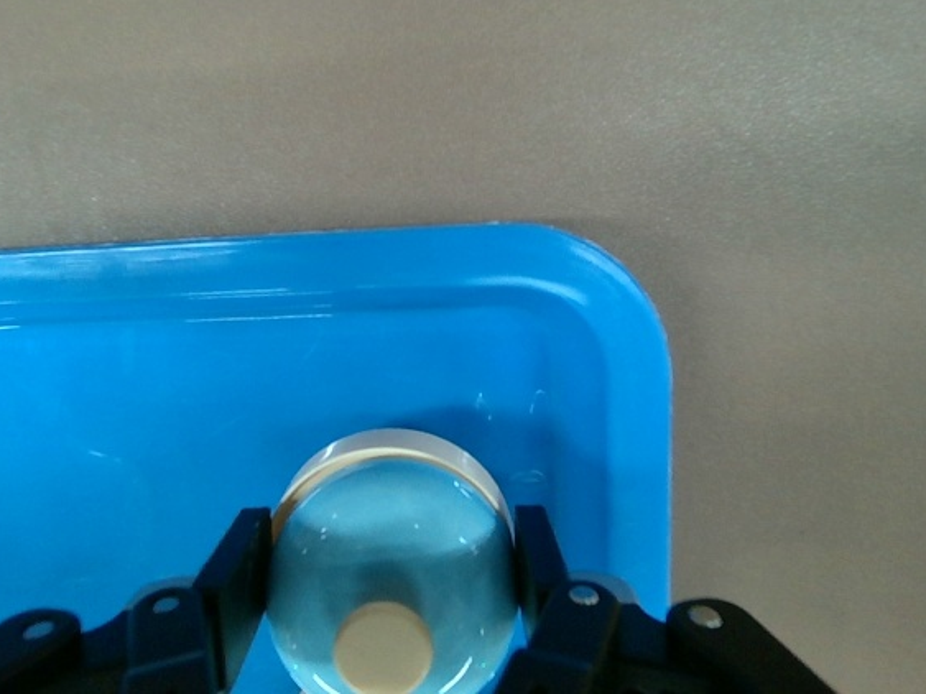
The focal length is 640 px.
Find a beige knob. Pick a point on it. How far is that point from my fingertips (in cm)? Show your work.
Where the fingertips would meet: at (391, 533), depth ≈ 16.4 cm
Beige knob: at (384, 643), depth ≈ 12.5 cm
Forward = object depth - fingertip depth = 12.5 - 16.4 = -3.9 cm
Right of the fingertips ≈ 0.1 cm
Down from the fingertips ≈ 0.8 cm
Straight-line distance = sqrt(forward^2 + right^2 + down^2) = sqrt((-3.9)^2 + 0.1^2 + 0.8^2) = 4.0 cm
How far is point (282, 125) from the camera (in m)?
0.173
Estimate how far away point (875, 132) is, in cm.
15.9
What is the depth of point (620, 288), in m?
0.140
